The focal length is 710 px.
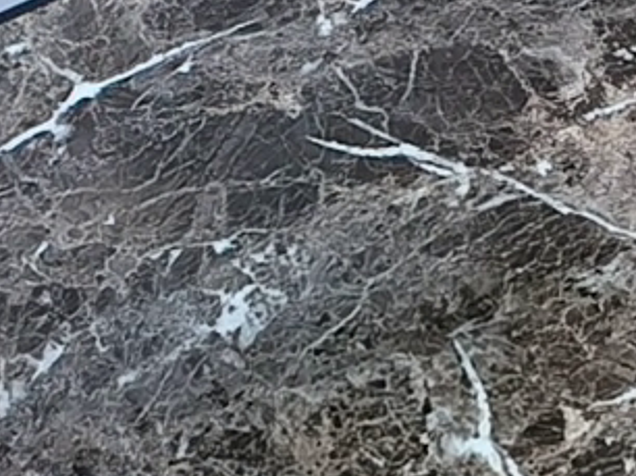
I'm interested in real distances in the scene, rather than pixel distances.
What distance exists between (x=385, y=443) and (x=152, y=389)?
102mm

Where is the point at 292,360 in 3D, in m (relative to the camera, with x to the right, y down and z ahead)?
(-0.011, 0.051, 0.299)

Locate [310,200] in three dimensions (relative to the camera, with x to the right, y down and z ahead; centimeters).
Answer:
(-0.3, -1.7, 33.3)

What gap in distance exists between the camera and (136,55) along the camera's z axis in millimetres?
384

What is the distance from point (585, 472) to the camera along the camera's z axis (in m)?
0.266

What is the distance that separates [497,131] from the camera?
0.343m

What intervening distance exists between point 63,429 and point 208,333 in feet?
0.256

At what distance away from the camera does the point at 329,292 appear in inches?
12.26

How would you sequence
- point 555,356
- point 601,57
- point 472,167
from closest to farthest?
point 555,356 → point 472,167 → point 601,57

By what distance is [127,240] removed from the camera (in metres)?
0.332

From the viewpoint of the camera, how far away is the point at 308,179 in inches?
13.30

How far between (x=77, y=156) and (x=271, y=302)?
13.4 centimetres

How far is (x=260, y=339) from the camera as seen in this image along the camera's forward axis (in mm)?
304

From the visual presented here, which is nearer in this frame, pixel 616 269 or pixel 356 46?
pixel 616 269

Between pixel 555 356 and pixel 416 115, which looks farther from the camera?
pixel 416 115

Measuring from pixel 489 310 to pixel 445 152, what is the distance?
8.3 cm

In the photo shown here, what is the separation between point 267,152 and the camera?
34.7cm

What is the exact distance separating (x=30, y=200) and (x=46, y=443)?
0.124 meters

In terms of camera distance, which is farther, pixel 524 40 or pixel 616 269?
pixel 524 40

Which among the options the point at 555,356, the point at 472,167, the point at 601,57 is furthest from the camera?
the point at 601,57

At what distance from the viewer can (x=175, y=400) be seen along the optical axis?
0.295 meters

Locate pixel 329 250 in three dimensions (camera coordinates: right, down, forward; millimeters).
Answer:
(5, 6, 320)

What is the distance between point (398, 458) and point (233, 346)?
8.5cm
